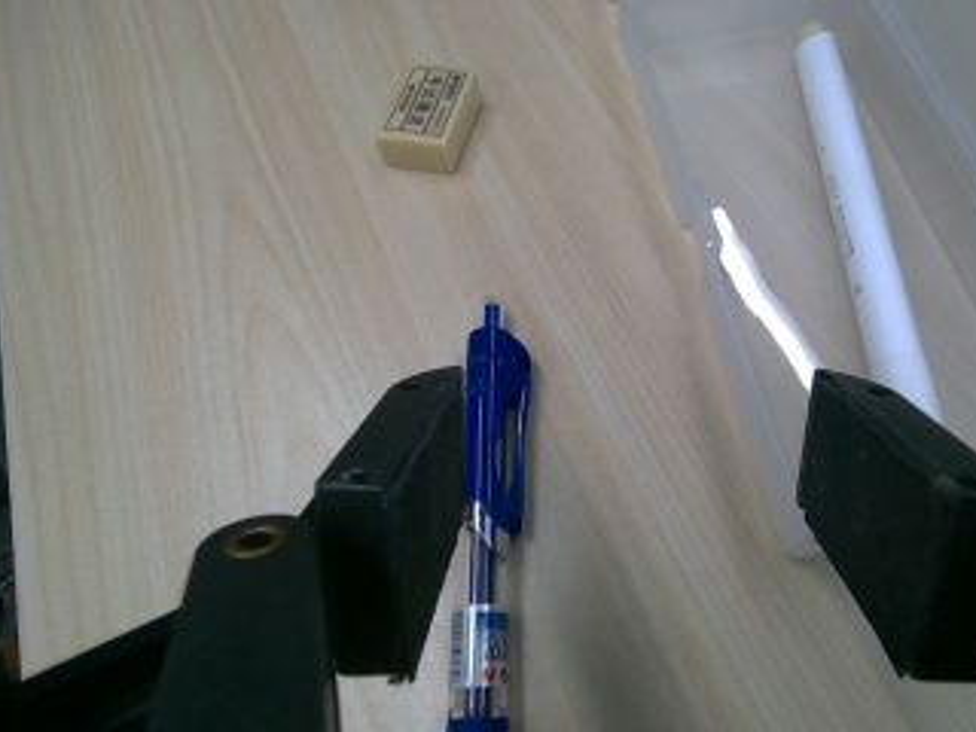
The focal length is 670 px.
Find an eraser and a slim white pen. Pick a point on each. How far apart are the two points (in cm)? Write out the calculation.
Eraser: at (425, 132), depth ~ 19.2 cm
Slim white pen: at (886, 324), depth ~ 15.6 cm
Difference across the image ~ 13.0 cm
Depth difference = 19.2 - 15.6 = 3.6 cm
Total distance = sqrt(difference across the image**2 + depth difference**2) = sqrt(13.0**2 + 3.6**2) = 13.5 cm
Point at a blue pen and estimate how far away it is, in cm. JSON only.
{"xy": [501, 367], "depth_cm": 15.8}
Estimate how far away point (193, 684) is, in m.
0.049
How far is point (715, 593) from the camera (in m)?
0.143
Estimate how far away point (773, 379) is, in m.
0.165
